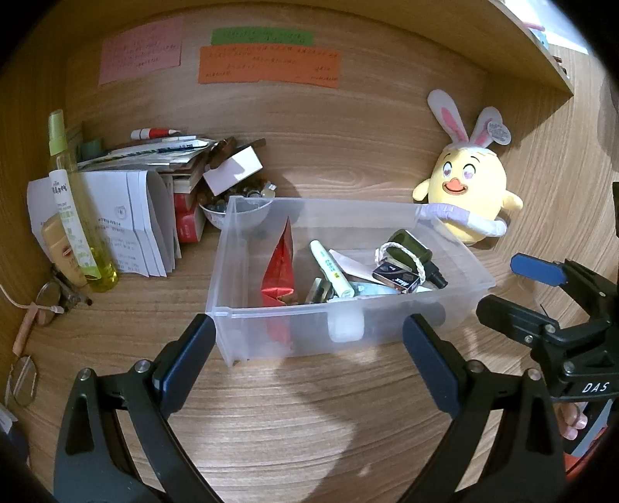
1. Please report the distance between the lens and point column 171, row 239.
About 25.2 cm.
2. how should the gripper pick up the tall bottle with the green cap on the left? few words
grip the body, keep it upright
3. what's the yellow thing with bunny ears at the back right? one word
plushie
4. camera distance: the spot at column 277, row 271 less than point column 462, row 251? (yes/no)
Yes.
5. Depth-wise, point column 286, row 188 or point column 342, row 434: which comes first?
Point column 342, row 434.
6. In this picture, how far from the camera is point column 358, row 363?
About 19.2 cm.
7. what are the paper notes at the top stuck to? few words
the wooden back wall
